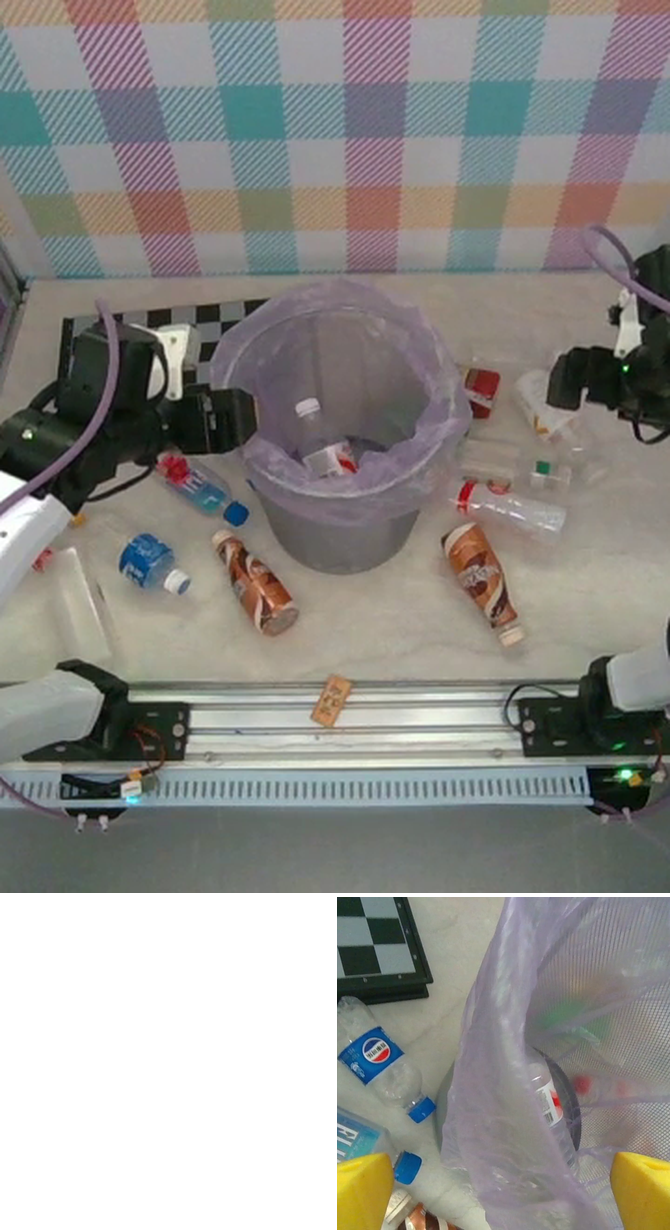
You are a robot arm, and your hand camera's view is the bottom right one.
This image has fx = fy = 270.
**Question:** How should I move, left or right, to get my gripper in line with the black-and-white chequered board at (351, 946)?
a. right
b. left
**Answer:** b

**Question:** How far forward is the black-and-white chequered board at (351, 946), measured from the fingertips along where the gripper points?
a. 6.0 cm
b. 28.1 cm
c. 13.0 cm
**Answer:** b

